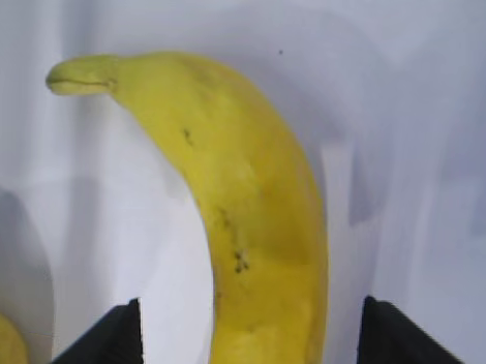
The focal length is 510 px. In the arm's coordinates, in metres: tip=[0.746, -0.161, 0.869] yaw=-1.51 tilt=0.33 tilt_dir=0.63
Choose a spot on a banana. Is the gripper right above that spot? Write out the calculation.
Banana: pixel (255, 280)
Where the gripper would land: (252, 324)
Offset right in the picture ≈ 0.001 m
Offset up in the picture ≈ 0.011 m
Picture right, in the arm's axes = (cos(yaw), sin(yaw)) = (cos(-1.51), sin(-1.51)) = (0.061, -0.998)
Picture up, in the arm's axes = (-sin(yaw), cos(yaw)) = (0.998, 0.061)
Move = offset right × picture right + offset up × picture up = 0.001 × (0.061, -0.998) + 0.011 × (0.998, 0.061) = (0.011, 0.000) m
Goal = tip + move = (0.746, -0.161) + (0.011, 0.000) = (0.757, -0.161) m
Distance to move = √(0.011² + 0.000²) = 0.011 m
Lined up (within 0.02 m)? 0.011 < 0.02, so yes
